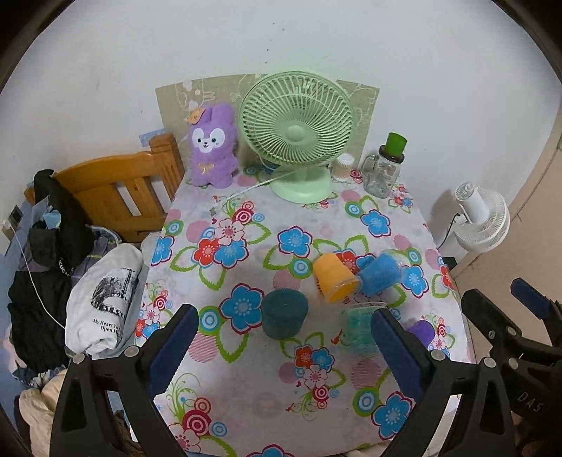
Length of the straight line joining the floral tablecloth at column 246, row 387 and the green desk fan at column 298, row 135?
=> Around 43.9 cm.
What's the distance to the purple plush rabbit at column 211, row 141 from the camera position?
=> Around 47.5 cm.
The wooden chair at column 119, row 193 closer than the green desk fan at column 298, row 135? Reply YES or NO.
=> NO.
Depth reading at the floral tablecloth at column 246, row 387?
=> Around 29.8 cm.
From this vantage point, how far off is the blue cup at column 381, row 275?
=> Around 36.6 cm.
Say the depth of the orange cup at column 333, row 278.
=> Around 35.5 cm.
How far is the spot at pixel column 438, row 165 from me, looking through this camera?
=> Around 62.7 cm.
